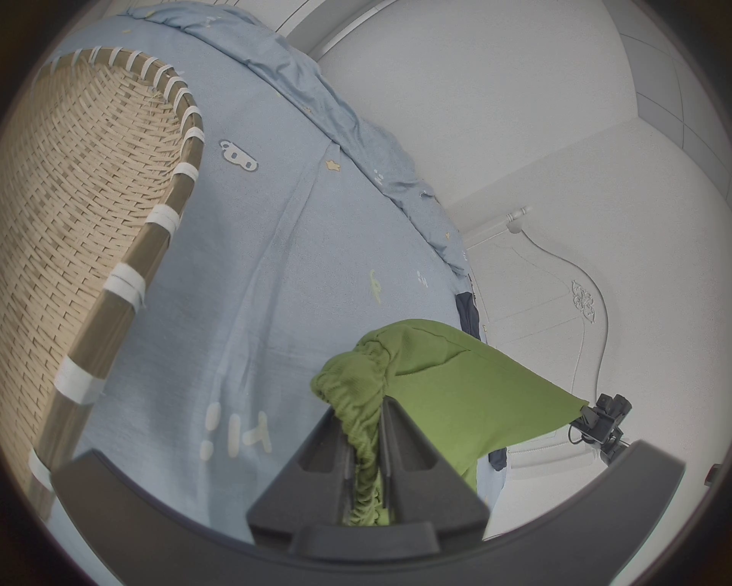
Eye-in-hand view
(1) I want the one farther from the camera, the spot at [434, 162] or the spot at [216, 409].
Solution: The spot at [434, 162].
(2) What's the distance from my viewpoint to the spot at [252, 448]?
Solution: ~9.2 cm.
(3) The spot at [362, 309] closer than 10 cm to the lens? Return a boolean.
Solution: False
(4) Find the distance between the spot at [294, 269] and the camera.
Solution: ~17.6 cm.
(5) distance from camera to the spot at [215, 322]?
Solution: ~10.7 cm.
